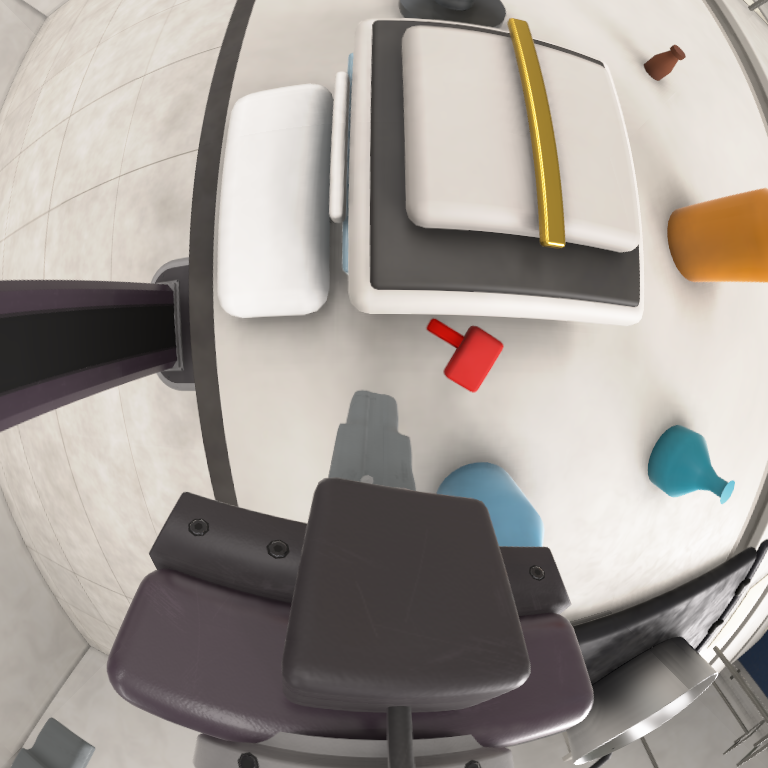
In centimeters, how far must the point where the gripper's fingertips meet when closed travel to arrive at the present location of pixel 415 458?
11.2

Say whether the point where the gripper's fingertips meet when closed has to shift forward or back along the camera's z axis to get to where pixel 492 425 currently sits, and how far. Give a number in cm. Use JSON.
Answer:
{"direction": "forward", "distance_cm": 9.2}

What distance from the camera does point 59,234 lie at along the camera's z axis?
0.968 metres

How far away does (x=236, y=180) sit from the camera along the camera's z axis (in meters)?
0.178

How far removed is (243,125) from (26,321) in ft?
1.741

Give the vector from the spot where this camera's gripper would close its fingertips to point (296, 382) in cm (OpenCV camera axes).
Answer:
(-5.8, -1.7, 8.6)

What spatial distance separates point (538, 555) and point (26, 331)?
700mm

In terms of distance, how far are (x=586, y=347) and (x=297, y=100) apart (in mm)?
286

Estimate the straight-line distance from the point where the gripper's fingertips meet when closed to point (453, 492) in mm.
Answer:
114

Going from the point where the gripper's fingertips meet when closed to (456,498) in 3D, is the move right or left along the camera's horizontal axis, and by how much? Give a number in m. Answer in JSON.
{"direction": "right", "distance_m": 0.020}

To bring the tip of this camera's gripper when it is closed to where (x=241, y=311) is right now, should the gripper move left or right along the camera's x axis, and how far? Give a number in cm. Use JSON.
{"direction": "left", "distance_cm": 8.8}

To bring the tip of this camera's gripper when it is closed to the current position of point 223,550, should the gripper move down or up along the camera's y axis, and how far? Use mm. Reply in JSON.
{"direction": "down", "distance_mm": 18}

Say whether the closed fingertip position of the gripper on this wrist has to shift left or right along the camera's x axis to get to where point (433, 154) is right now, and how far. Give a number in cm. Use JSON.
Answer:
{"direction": "right", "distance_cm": 2.5}

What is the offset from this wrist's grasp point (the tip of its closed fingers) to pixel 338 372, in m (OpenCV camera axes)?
(-0.026, -0.024, 0.084)

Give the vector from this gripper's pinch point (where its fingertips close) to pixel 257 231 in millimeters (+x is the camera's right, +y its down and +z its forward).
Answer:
(-73, -113, 29)

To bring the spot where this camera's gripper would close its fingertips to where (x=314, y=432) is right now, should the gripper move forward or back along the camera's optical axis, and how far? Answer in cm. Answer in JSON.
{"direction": "forward", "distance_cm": 9.4}

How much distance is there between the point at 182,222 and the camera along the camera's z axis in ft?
3.260

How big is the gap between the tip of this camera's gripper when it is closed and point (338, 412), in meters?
0.095

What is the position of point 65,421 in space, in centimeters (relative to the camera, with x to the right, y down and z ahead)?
(-166.8, 19.6, 117.4)

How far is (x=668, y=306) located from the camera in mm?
226
